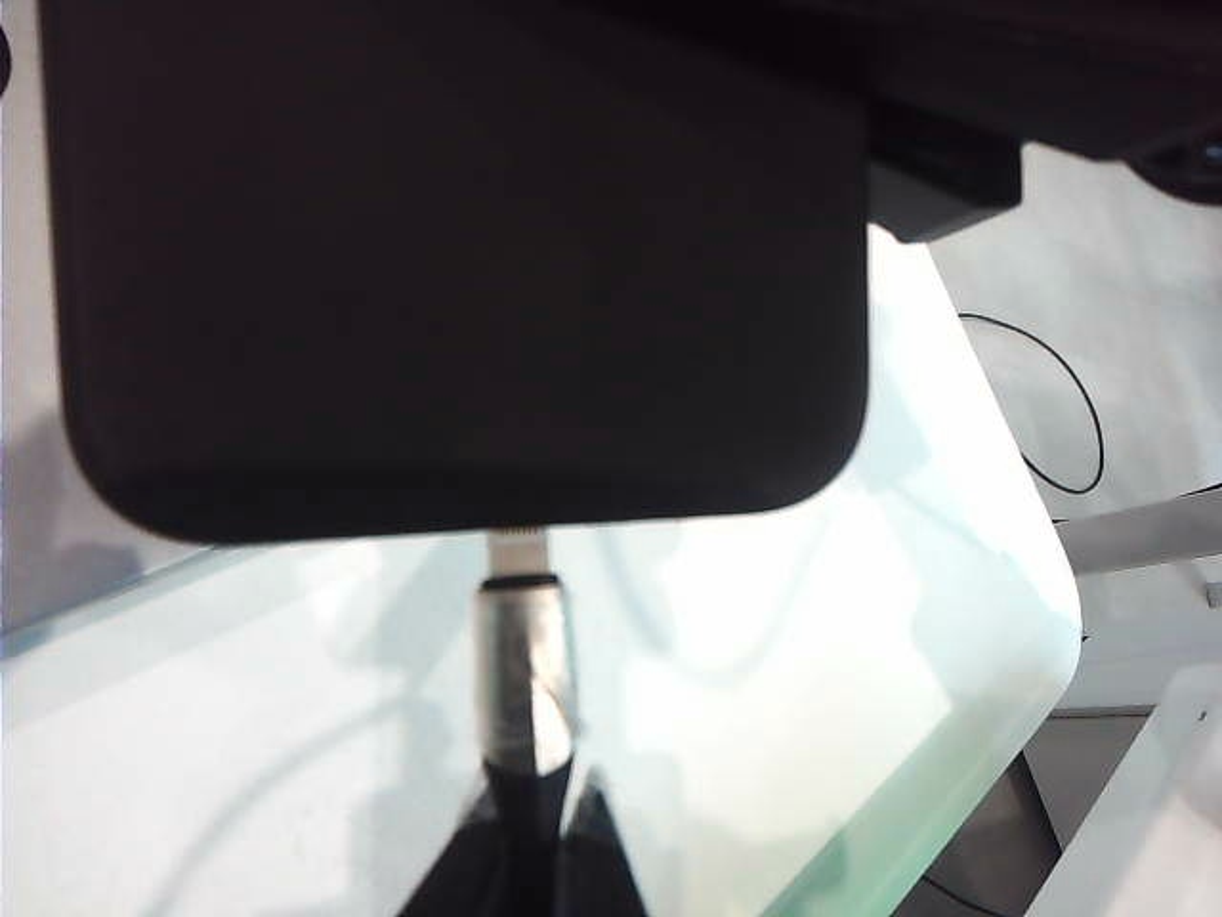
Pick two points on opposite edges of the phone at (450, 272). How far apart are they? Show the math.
True span ≈ 7.3 cm
Opposite edges: (54, 272), (865, 272)
Span in pixels = 865 − 54 = 811 px
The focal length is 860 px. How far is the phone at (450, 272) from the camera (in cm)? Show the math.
Depth = focal length × true span ÷ span in pixels = 860 × 7.3 ÷ 811 = 7.7 cm
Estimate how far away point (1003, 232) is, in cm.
183.7
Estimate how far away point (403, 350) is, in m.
0.074
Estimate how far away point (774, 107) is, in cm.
8.5
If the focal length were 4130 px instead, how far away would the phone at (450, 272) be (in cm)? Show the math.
Depth = focal length × true span ÷ span in pixels = 4130 × 7.3 ÷ 811 = 37.2 cm
